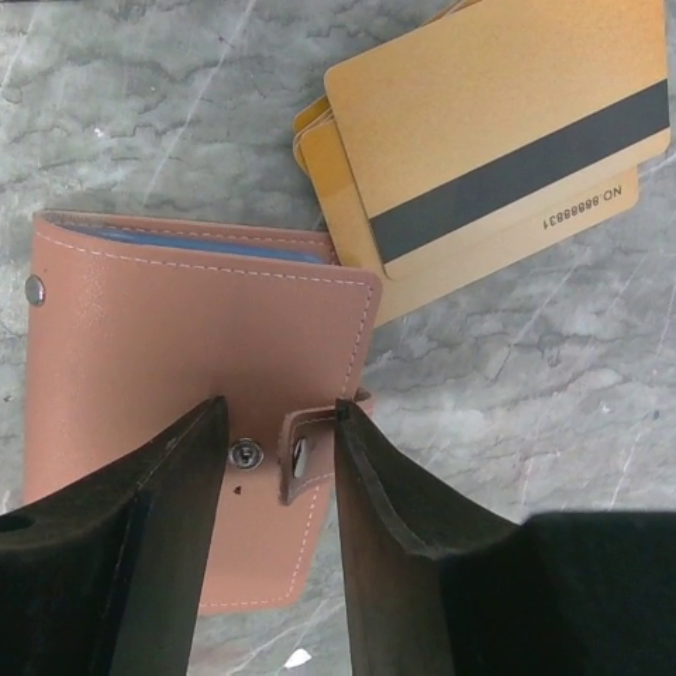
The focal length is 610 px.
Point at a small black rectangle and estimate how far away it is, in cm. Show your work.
Pixel: (496, 183)
Edge pixels: (376, 241), (668, 103)
Apparent span = √((668 - 376)² + (241 - 103)²) = 323 px
True span ≈ 8.5 cm
Depth = focal length × true span / apparent span = 610 × 8.5 / 323 = 16.1 cm
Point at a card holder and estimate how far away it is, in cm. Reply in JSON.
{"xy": [169, 327], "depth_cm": 13.4}
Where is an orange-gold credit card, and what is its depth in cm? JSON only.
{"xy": [500, 111], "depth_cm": 14.5}
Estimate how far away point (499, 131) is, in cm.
14.7
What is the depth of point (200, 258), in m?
0.129
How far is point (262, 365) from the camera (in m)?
0.143
